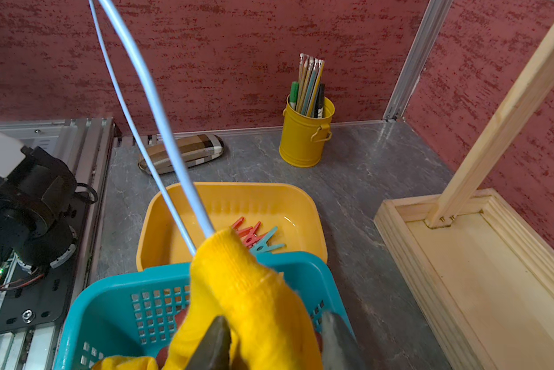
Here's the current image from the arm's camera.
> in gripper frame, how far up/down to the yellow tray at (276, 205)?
195 mm down
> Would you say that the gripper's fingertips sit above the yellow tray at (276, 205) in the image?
no
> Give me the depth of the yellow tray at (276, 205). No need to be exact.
503 mm
